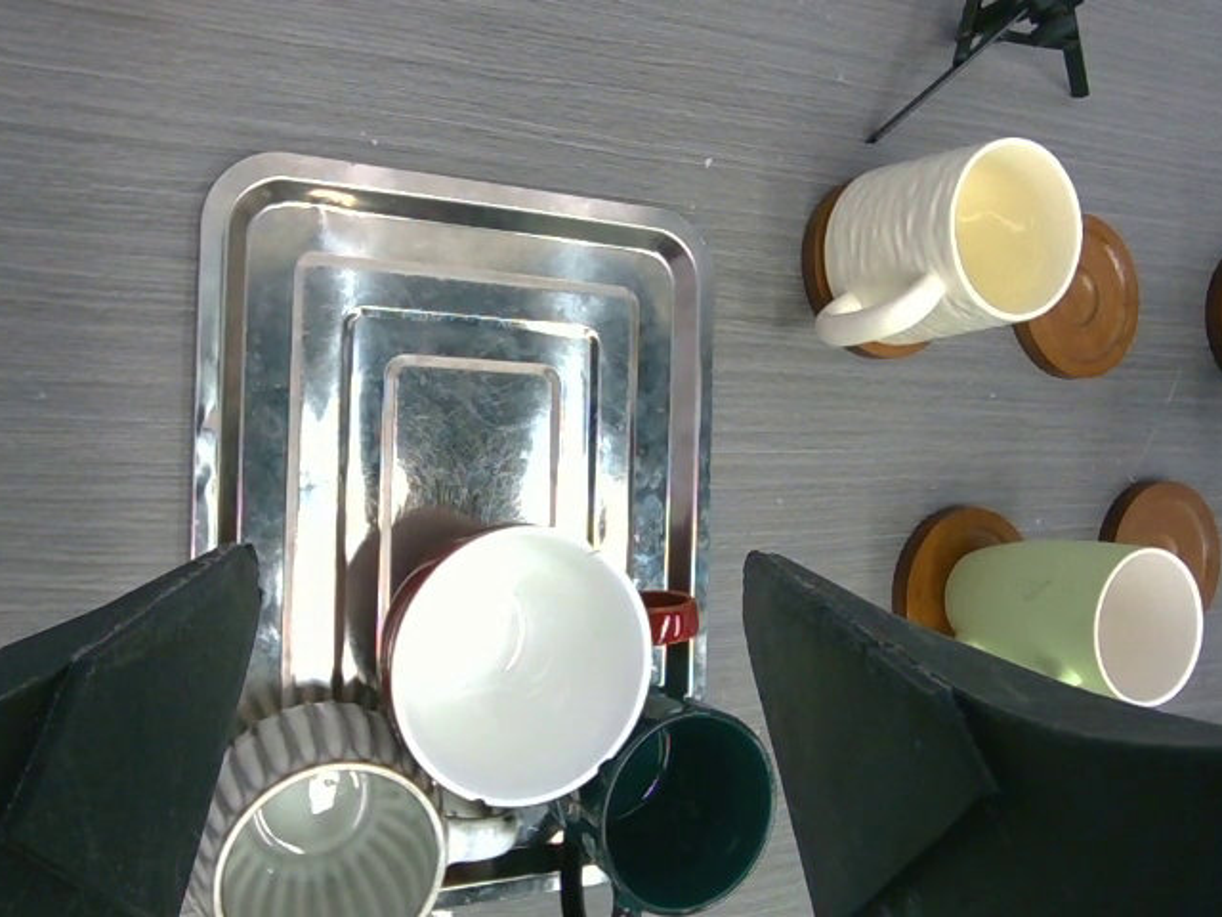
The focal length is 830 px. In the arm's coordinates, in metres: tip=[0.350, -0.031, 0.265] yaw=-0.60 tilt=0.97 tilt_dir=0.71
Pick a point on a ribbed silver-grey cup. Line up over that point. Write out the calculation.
Ribbed silver-grey cup: pixel (323, 831)
Where the gripper would land: (318, 530)
Offset right in the picture ≈ 0.002 m
Offset up in the picture ≈ -0.133 m
Picture right, in the arm's axes = (cos(yaw), sin(yaw)) = (cos(-0.60), sin(-0.60)) = (0.825, -0.565)
Picture up, in the arm's axes = (-sin(yaw), cos(yaw)) = (0.565, 0.825)
Move = offset right * picture right + offset up * picture up = 0.002 * (0.825, -0.565) + (-0.133) * (0.565, 0.825) = (-0.073, -0.111) m
Goal = tip + move = (0.350, -0.031) + (-0.073, -0.111) = (0.277, -0.142) m
Length of the move = sqrt((-0.073)^2 + (-0.111)^2) = 0.133 m
Lined up before moving (within 0.02 m)? 0.133 >= 0.02, so no
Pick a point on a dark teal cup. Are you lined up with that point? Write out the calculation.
Dark teal cup: pixel (671, 812)
Where the gripper would land: (318, 530)
Offset right in the picture ≈ 0.172 m
Offset up in the picture ≈ -0.143 m
Picture right, in the arm's axes = (cos(yaw), sin(yaw)) = (cos(-0.60), sin(-0.60)) = (0.825, -0.565)
Picture up, in the arm's axes = (-sin(yaw), cos(yaw)) = (0.565, 0.825)
Move = offset right * picture right + offset up * picture up = 0.172 * (0.825, -0.565) + (-0.143) * (0.565, 0.825) = (0.061, -0.215) m
Goal = tip + move = (0.350, -0.031) + (0.061, -0.215) = (0.411, -0.246) m
Length of the move = sqrt(0.061^2 + (-0.215)^2) = 0.223 m
Lined up (within 0.02 m)? 0.223 >= 0.02, so no
